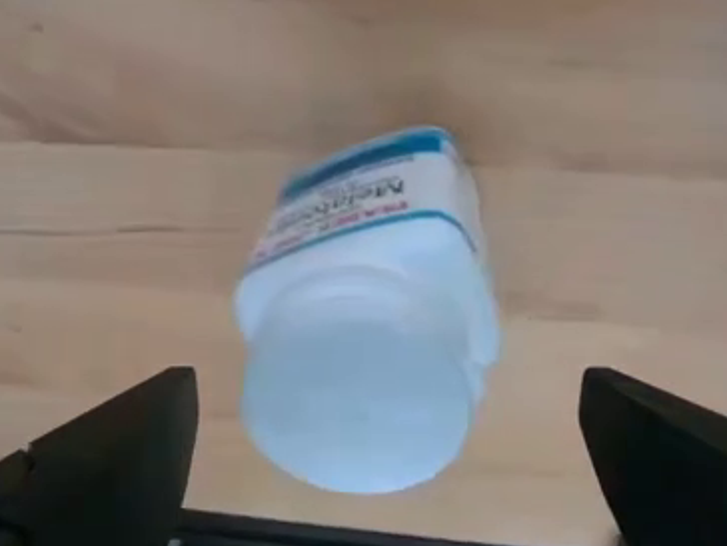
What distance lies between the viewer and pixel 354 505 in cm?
24.3

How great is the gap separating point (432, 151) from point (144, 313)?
111 millimetres

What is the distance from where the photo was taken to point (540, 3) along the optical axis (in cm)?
15.0

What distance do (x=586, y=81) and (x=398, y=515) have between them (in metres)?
0.166

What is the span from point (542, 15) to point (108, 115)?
11.3 cm

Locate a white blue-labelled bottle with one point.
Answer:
(370, 307)

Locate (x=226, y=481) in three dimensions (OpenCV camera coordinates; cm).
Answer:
(-5.2, 7.9, 24.4)

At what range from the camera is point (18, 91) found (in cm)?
17.3

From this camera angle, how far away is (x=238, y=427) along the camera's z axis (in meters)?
0.229

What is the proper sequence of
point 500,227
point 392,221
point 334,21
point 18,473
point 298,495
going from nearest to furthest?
point 18,473, point 392,221, point 334,21, point 500,227, point 298,495

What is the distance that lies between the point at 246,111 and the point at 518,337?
0.102 meters

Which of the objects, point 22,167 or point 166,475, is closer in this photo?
point 166,475

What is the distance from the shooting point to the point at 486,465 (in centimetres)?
22.5

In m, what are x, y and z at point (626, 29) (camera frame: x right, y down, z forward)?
(0.060, -0.055, 0.151)

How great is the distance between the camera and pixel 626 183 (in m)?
0.169

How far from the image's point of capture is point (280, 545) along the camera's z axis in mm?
258

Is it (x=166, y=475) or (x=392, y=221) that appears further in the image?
(x=392, y=221)

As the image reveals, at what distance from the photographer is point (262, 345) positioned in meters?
0.104
